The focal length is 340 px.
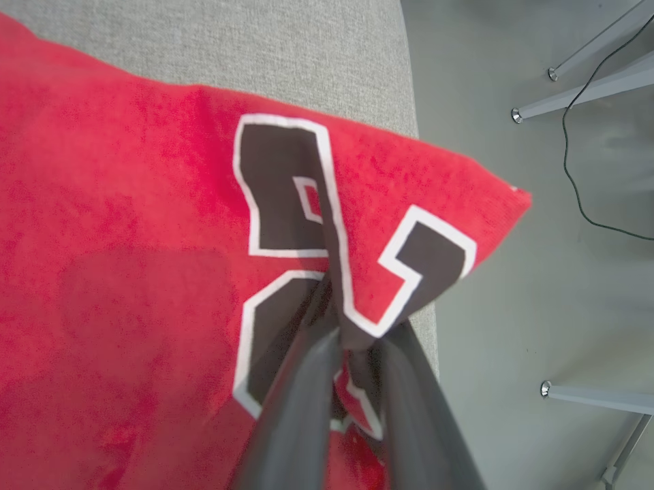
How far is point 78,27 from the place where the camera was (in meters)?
0.14

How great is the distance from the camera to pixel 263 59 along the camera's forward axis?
174mm

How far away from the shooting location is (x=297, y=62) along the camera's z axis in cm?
18.2

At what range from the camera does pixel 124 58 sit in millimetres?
141

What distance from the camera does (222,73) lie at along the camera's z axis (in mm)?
161

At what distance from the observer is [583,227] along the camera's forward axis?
37.28 inches
